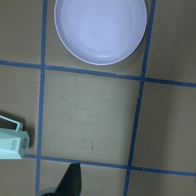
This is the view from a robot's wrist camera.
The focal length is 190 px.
The gripper must shift which way to line up with the cup at pixel x=8, y=144, left or right? Use a full sentence.
To reach the cup at pixel x=8, y=144, the hand has to go left.
Along the gripper's pointing direction, would the cup at pixel x=8, y=144 lie beyond a 0.4 m advance?
Nope.
